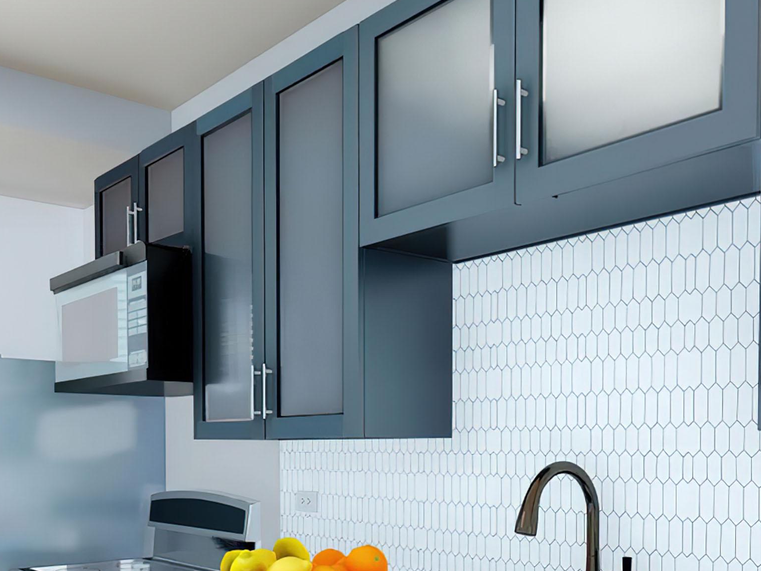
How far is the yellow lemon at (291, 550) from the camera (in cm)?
226.2
